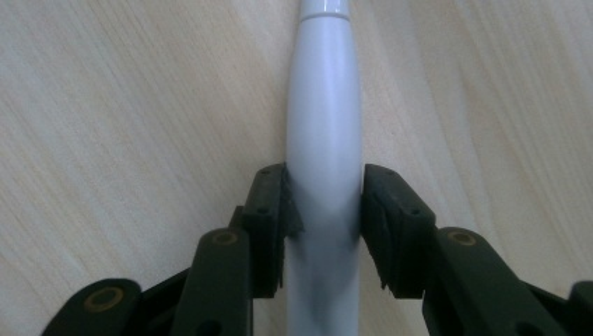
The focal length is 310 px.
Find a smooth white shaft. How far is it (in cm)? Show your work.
Position in the image: (323, 95)
Edges: (288, 167), (360, 167)
Apparent size = 360 - 288 = 72 px
Real size ~ 2.1 cm
Distance from the camera = focal length * real size / apparent size = 310 * 2.1 / 72 = 9.0 cm
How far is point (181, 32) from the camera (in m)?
0.107
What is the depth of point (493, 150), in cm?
12.2
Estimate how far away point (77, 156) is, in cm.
11.0
